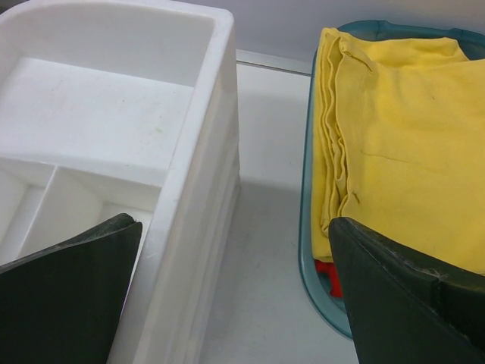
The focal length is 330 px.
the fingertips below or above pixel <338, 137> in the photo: Below.
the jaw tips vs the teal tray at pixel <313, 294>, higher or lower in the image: Higher.
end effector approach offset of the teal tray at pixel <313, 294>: 2.9 centimeters.
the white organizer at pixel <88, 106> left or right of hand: Left.
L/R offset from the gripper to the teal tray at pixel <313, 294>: Right: 6.9 centimeters.
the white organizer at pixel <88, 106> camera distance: 22.0 centimeters.
